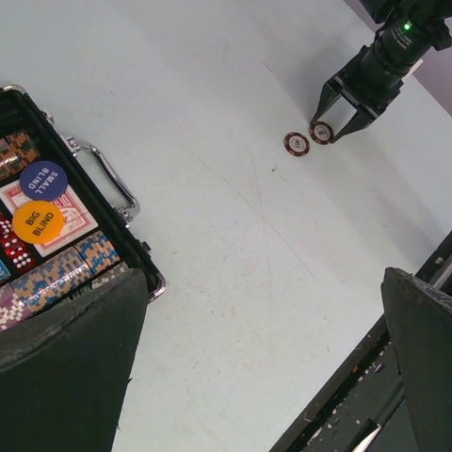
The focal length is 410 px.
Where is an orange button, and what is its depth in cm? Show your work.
Pixel: (40, 221)
Edges: (38, 201), (38, 243)
Size in the image = 243 − 201 = 42 px
Physical size ≈ 4.7 cm
Distance from the camera = focal length × physical size / size in the image = 410 × 4.7 / 42 = 45.9 cm
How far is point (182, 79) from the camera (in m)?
0.580
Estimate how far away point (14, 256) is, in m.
0.414
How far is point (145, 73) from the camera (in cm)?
56.4
